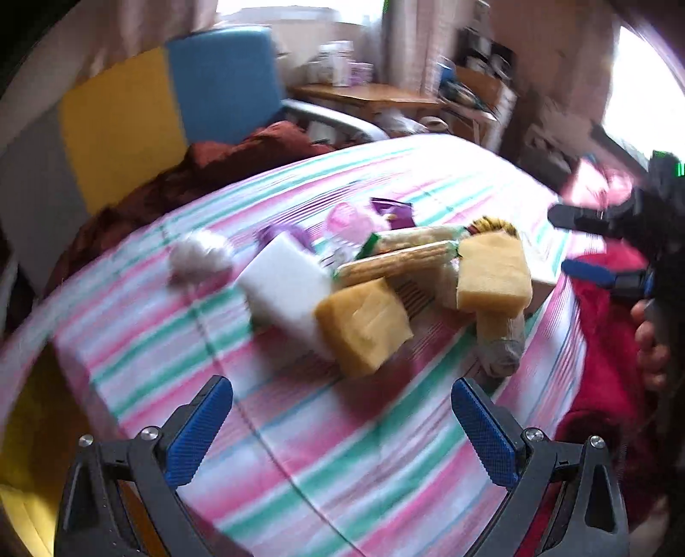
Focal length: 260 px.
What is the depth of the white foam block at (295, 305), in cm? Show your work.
True span ≈ 5.6 cm
Edge pixels: (278, 326), (325, 270)
Span in the image = √((325 - 278)² + (326 - 270)²) = 73 px
Depth = focal length × true span / span in the image = 260 × 5.6 / 73 = 19.9 cm
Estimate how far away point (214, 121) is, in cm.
62.2
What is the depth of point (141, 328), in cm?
21.1
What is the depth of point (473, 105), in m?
1.141
